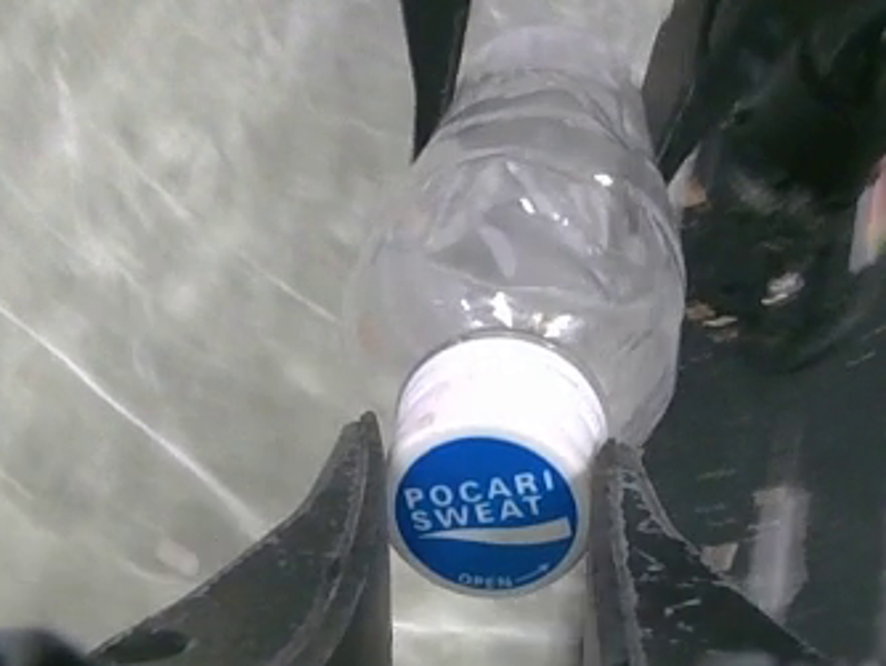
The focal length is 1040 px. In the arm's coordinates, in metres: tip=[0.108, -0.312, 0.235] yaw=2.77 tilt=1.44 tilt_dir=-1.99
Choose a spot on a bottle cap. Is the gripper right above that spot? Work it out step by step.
Bottle cap: pixel (489, 502)
Where the gripper would land: (512, 459)
Offset right in the image ~ -0.005 m
Offset up in the image ~ -0.011 m
Image right, in the arm's axes = (cos(yaw), sin(yaw)) = (cos(2.77), sin(2.77)) = (-0.932, 0.363)
Image up, in the arm's axes = (-sin(yaw), cos(yaw)) = (-0.363, -0.932)
Move = offset right * image right + offset up * image up = -0.005 * (-0.932, 0.363) + (-0.011) * (-0.363, -0.932) = (0.009, 0.008) m
Goal = tip + move = (0.108, -0.312) + (0.009, 0.008) = (0.117, -0.304) m
Length of the move = sqrt(0.009**2 + 0.008**2) = 0.012 m
Lined up (within 0.02 m)? 0.012 < 0.02, so yes
